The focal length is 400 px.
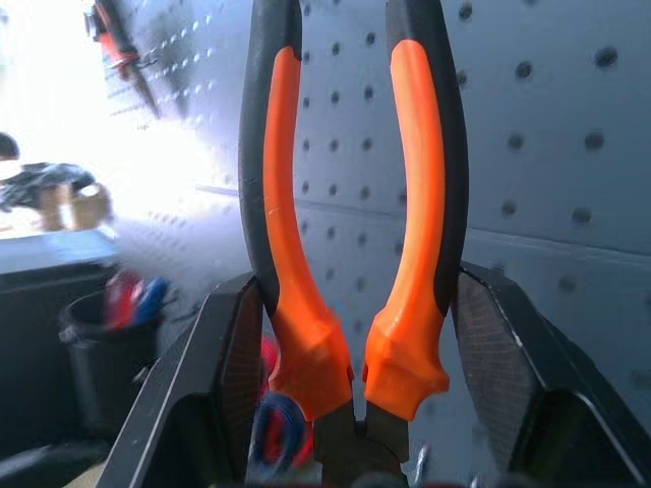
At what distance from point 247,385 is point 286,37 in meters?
0.075

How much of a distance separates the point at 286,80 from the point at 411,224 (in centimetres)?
4.2

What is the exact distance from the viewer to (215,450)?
66mm

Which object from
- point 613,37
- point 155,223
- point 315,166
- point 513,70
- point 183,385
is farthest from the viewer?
point 155,223

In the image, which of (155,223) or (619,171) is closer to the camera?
(619,171)

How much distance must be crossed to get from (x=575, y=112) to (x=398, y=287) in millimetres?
91

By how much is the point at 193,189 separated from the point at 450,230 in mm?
305

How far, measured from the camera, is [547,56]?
13.1 cm

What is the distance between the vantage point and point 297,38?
0.295ft

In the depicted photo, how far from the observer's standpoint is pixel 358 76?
7.58 inches

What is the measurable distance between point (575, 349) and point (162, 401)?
6.8 centimetres

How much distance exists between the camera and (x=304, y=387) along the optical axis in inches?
3.46

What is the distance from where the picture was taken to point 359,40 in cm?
18.8

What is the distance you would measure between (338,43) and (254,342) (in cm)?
16.6

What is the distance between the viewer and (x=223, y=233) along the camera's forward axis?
1.057 ft

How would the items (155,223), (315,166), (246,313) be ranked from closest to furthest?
(246,313) < (315,166) < (155,223)

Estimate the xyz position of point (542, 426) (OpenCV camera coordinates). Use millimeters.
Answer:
(36, 29, 63)

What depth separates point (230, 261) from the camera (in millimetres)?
319

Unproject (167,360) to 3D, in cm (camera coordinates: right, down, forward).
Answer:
(-2.7, 2.1, 7.1)

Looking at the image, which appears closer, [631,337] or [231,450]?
[231,450]

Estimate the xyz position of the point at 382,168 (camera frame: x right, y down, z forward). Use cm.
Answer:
(3.0, -3.6, 19.1)

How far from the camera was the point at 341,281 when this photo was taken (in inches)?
8.79

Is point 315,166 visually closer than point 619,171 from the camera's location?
No
